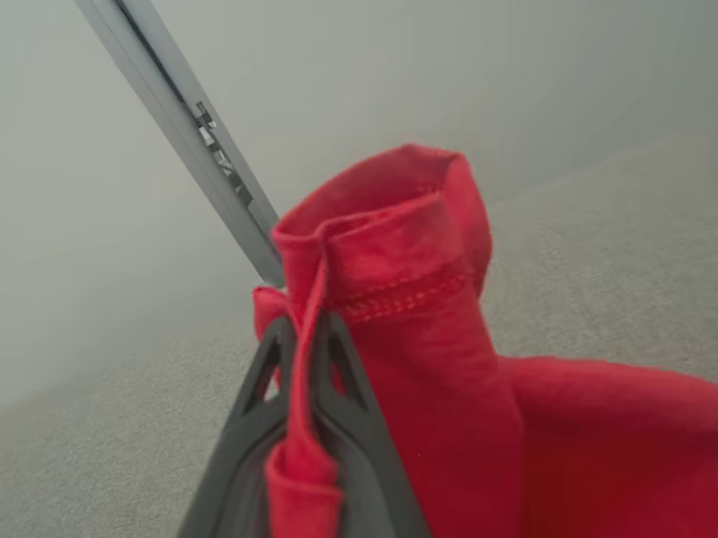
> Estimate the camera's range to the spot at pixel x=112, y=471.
32.3 cm.
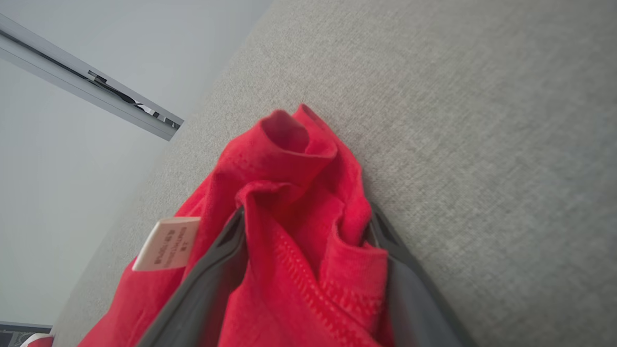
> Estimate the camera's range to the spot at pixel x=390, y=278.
7.5 cm.
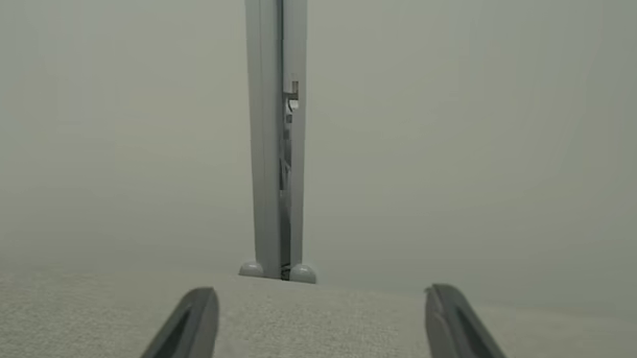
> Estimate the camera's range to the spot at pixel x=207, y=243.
77.0 cm.
